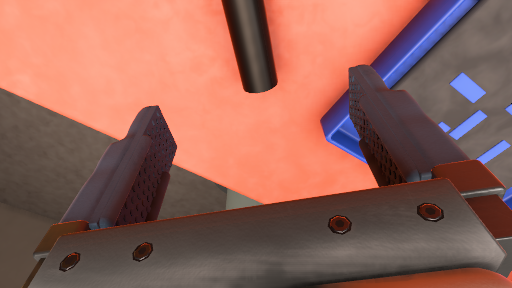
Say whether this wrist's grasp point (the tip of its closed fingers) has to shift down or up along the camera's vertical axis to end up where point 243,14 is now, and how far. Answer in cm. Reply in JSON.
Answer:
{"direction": "up", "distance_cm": 13.4}

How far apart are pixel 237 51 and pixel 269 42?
0.043 meters

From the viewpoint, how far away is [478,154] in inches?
20.36

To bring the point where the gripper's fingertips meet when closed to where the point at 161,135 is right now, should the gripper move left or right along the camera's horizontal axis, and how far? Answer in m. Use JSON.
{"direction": "left", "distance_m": 0.047}

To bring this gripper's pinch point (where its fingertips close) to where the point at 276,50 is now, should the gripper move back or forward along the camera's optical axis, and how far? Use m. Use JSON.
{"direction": "forward", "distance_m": 0.269}

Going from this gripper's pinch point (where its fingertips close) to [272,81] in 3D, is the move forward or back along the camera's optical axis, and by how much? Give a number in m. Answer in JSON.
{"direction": "forward", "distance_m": 0.251}

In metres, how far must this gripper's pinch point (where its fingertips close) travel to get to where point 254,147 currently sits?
0.376

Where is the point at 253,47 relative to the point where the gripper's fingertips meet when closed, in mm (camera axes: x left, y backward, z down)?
(3, -215, -103)

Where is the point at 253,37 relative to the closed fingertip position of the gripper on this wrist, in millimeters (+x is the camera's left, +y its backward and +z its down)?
(3, -207, -113)

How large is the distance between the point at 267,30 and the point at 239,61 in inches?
2.09

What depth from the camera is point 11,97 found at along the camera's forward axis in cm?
130.3

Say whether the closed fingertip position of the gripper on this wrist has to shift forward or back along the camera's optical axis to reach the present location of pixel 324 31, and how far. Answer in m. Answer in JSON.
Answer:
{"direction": "forward", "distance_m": 0.254}

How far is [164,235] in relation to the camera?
67 millimetres

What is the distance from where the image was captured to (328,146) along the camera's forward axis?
1.732 ft

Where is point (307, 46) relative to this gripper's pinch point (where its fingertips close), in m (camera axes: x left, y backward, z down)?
(-0.074, -0.266, -0.122)

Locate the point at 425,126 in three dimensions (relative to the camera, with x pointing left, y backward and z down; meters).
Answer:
(-0.054, -0.093, -0.006)

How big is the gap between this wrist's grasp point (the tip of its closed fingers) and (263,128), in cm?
35.1

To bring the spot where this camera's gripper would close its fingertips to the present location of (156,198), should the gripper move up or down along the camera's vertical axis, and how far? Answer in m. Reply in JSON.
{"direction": "down", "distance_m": 0.041}

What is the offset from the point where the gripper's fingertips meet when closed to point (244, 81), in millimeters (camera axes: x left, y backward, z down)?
(16, -252, -69)

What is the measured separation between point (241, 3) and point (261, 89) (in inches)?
4.38
